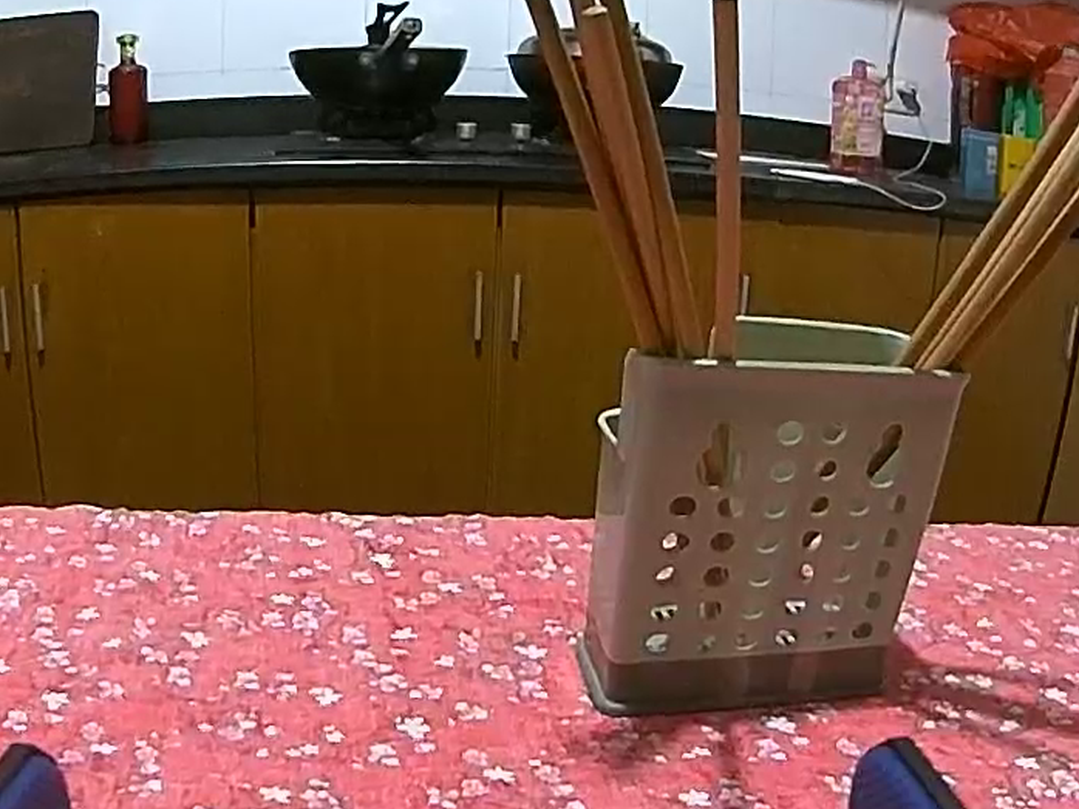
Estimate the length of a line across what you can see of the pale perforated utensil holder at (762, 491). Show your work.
True size: about 15.8 cm
Edges: (755, 706), (789, 319)
Apparent size = sqrt((789 - 755)^2 + (706 - 319)^2) = 388 px
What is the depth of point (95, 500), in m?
1.549
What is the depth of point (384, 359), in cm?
151.0
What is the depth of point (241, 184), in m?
1.381
